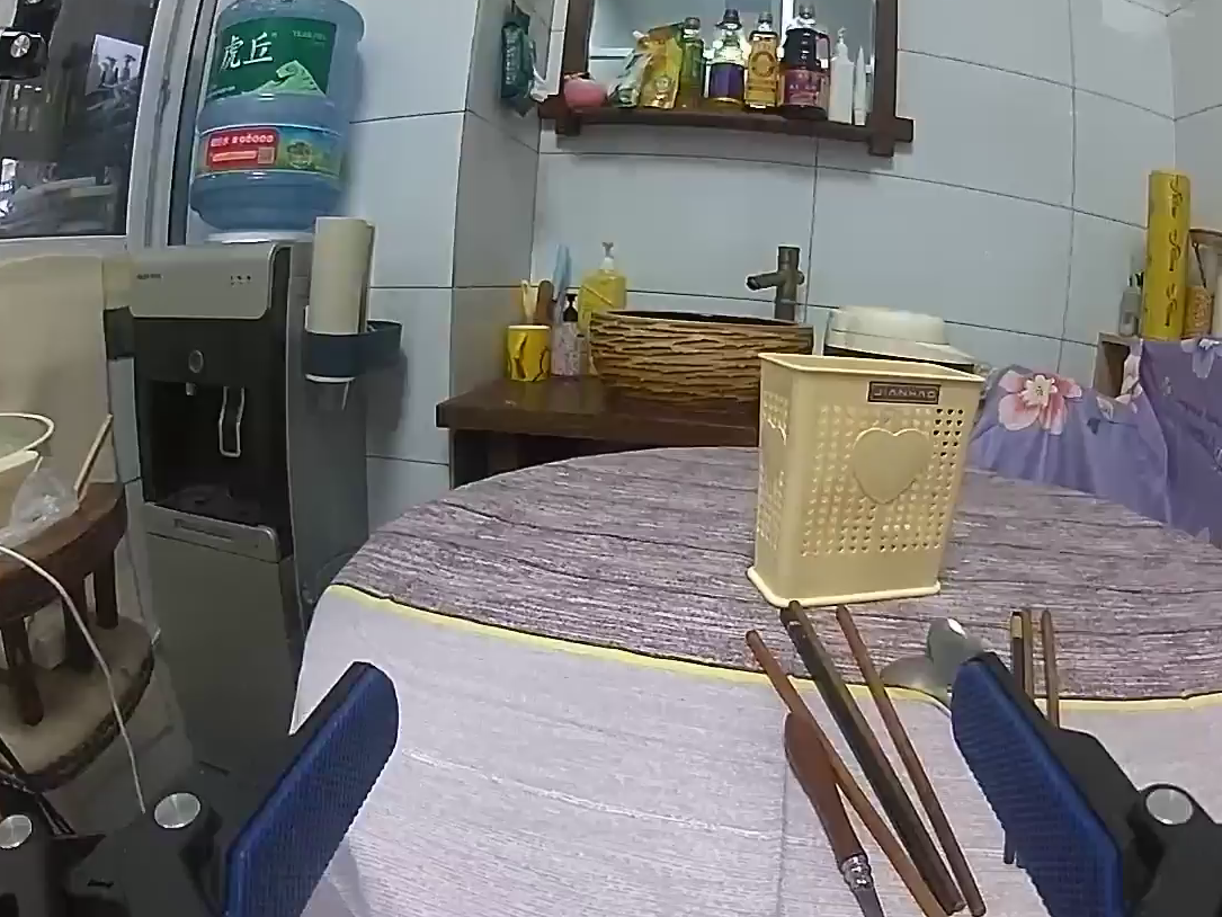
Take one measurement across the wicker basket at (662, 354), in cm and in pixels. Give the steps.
True size ≈ 13.6 cm
Edges: (695, 405), (703, 316)
Size in the image = √((703 − 695)² + (405 − 316)²) = 89 px
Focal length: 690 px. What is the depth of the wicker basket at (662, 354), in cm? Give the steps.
Distance = focal length × true size / size in the image = 690 × 13.6 / 89 = 105.4 cm
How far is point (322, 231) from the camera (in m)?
0.831
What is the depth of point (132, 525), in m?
0.889
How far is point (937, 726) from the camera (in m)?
0.307
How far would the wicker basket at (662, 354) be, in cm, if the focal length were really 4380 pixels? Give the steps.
Distance = focal length × true size / size in the image = 4380 × 13.6 / 89 = 669.3 cm
